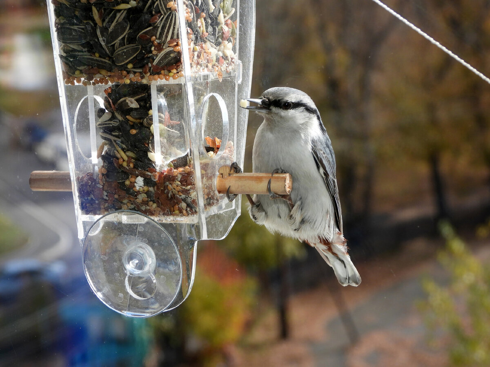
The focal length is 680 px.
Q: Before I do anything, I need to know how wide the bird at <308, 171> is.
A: 0.059m
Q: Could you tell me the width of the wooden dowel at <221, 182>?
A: 0.010m
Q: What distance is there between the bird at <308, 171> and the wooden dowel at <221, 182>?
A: 0.060m
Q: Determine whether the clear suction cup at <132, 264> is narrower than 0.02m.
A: no
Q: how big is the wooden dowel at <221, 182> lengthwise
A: 0.149m
